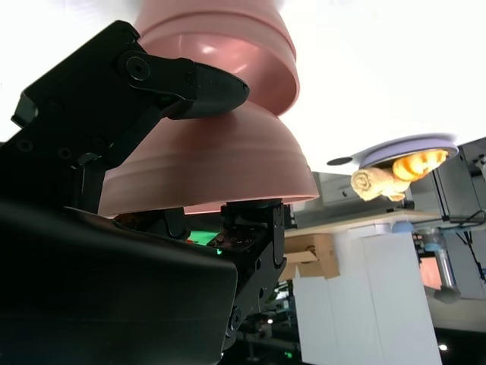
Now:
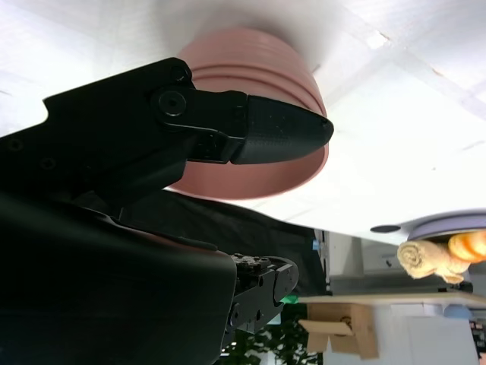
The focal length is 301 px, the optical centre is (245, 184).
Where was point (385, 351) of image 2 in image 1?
[345, 269]
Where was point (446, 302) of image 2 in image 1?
[393, 220]
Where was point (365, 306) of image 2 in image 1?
[326, 234]
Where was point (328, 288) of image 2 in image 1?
[293, 222]
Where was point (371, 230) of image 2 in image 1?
[328, 163]
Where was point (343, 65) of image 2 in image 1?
[294, 11]
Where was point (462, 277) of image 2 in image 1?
[403, 195]
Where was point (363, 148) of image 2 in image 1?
[316, 88]
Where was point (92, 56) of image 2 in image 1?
[45, 15]
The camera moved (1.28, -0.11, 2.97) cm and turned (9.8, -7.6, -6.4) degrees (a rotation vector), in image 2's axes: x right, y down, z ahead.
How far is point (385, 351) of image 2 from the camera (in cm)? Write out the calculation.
Same point in image 1: (345, 269)
Lens distortion: small
Corrected for the turn = (345, 269) rotated by (-9.8, 7.6, 6.4) degrees = (386, 350)
Shift in x = 386 - 385 = 1 px, too small to triangulate
Estimated depth ~ 184.7 cm
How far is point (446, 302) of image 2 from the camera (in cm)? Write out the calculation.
Same point in image 1: (393, 220)
Lens distortion: small
Corrected for the turn = (393, 220) rotated by (-9.8, 7.6, 6.4) degrees = (446, 300)
Shift in y = 300 - 302 = -2 px, too small to triangulate
Estimated depth ~ 147.4 cm
